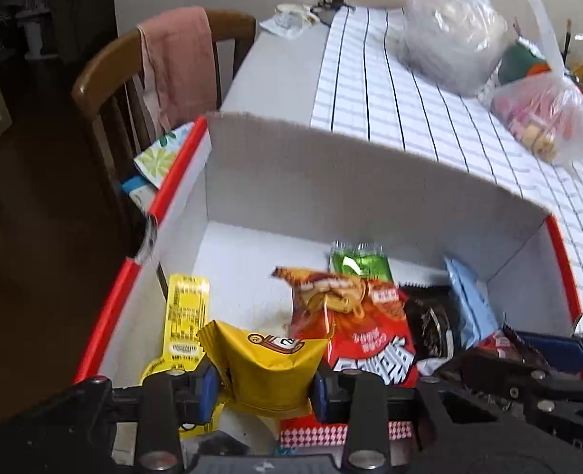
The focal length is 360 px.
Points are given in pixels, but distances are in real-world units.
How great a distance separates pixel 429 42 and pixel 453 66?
0.197 feet

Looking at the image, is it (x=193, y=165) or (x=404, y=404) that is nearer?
(x=404, y=404)

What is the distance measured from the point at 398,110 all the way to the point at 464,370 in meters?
0.419

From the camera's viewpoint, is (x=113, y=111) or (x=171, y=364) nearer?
(x=171, y=364)

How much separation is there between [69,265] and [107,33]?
7.022ft

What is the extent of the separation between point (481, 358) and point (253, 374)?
11.5 cm

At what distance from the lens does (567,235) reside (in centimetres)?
39.9

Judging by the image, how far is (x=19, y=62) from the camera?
1992 mm

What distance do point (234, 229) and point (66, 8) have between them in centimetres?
251.7

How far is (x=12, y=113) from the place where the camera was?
1.535m

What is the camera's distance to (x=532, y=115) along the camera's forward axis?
486 mm

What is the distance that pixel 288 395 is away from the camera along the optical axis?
0.385 feet

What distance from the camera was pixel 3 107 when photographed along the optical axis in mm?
1375

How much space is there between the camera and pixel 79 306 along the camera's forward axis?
94.4 centimetres

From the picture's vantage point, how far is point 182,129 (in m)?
0.673

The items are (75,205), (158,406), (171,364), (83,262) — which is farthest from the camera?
(75,205)

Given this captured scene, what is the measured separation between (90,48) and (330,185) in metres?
2.694

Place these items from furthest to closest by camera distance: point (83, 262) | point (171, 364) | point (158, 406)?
point (83, 262), point (171, 364), point (158, 406)

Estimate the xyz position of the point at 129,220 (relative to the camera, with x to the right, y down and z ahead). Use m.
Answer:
(-0.318, -0.037, 0.651)

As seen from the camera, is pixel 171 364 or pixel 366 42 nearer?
pixel 171 364

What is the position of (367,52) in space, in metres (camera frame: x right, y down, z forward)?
(0.152, -0.363, 0.619)

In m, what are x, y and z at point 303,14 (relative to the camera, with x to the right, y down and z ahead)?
(0.037, -0.497, 0.684)

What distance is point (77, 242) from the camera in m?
1.081
